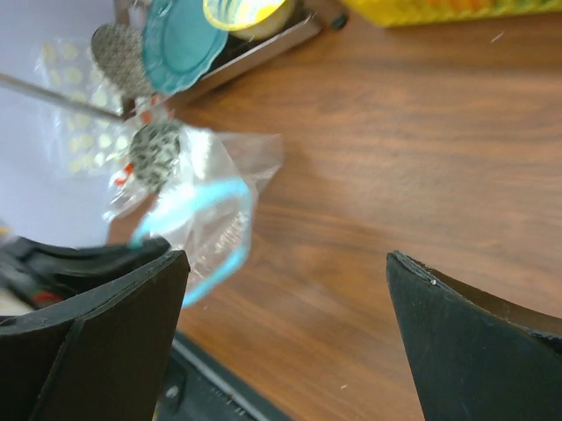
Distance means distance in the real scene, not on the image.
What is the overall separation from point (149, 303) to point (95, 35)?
54.6 cm

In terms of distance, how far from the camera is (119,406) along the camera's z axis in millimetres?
91

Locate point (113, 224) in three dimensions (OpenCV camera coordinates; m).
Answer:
(-0.368, 0.019, 0.726)

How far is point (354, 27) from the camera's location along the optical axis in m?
0.393

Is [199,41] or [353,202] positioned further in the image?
[199,41]

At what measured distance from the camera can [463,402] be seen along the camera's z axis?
0.085 meters

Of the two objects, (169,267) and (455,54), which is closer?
(169,267)

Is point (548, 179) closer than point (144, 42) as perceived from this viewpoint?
Yes

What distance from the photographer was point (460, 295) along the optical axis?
0.306ft

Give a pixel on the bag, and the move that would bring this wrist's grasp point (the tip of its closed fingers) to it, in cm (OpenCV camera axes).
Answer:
(206,206), offset (-6.8, -2.6, 14.6)

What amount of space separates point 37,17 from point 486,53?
2.330 ft

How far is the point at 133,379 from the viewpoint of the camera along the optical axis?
99 mm

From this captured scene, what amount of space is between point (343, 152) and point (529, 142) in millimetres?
174

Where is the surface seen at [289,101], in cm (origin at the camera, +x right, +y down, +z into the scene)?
(0.2, -14.8, 44.5)

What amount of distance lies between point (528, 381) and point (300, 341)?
1.183 ft

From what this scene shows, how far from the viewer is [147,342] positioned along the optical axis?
108 millimetres

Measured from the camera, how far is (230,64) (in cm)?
44.6

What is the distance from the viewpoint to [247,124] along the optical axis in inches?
19.37
